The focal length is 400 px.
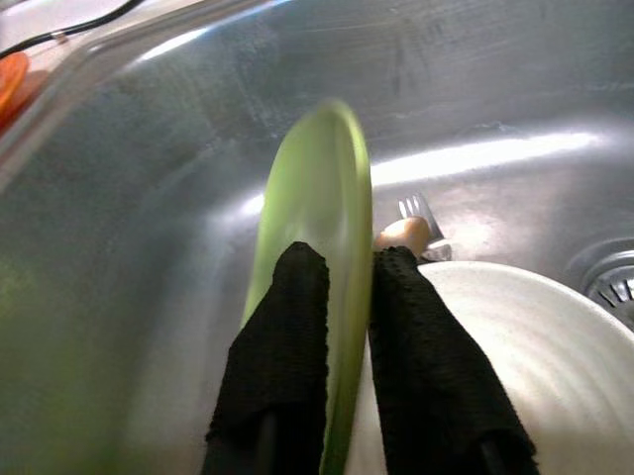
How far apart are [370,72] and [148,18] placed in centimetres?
17.1

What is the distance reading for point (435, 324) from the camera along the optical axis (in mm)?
68

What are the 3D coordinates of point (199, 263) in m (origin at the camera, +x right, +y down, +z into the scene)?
(-0.095, 0.026, 0.330)

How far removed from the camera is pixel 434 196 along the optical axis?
33.5cm

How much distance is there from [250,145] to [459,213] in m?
0.179

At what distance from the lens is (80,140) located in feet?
0.842

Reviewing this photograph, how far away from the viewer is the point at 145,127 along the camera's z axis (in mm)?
284

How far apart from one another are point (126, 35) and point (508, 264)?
1.057 feet

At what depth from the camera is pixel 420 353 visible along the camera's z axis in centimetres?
6.4

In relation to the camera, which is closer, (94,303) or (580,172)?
(94,303)

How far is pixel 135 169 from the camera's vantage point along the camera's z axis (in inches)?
11.24

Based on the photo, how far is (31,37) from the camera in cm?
34.6

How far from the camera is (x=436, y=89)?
0.994 feet

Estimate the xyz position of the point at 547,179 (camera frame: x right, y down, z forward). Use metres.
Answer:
(0.189, -0.043, 0.317)

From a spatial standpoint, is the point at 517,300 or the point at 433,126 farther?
the point at 433,126

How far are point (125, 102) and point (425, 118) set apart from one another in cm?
22.6

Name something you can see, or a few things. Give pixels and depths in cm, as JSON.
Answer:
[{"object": "green plate", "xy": [315, 207], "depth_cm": 16.3}, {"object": "white plate", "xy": [534, 347], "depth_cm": 24.3}]
